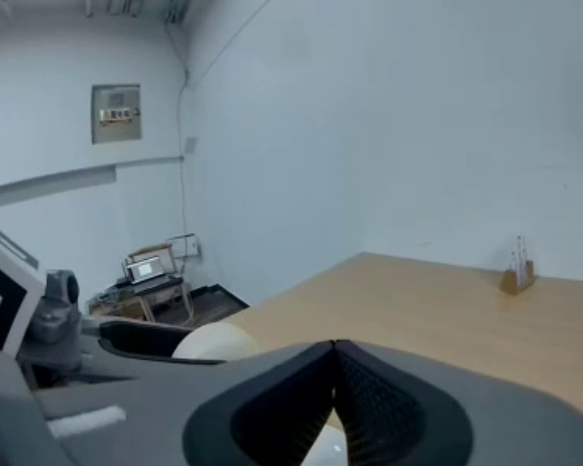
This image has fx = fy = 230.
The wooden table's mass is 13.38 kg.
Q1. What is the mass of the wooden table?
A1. 13.38 kg

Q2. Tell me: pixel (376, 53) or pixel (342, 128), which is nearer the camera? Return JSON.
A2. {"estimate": "pixel (376, 53)"}

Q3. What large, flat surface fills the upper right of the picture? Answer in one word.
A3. Wall

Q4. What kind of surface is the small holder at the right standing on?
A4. A light wooden tabletop

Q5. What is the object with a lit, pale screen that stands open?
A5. It is a laptop computer.

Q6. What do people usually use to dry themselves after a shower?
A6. A towel

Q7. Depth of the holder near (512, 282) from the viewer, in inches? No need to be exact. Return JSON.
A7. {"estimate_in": 15}

